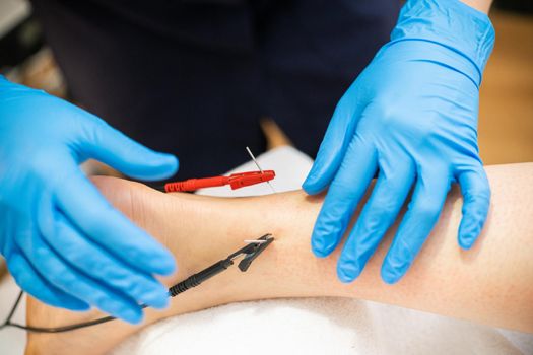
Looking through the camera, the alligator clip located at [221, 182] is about 13 in away.
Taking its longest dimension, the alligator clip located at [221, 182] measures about 2 in.
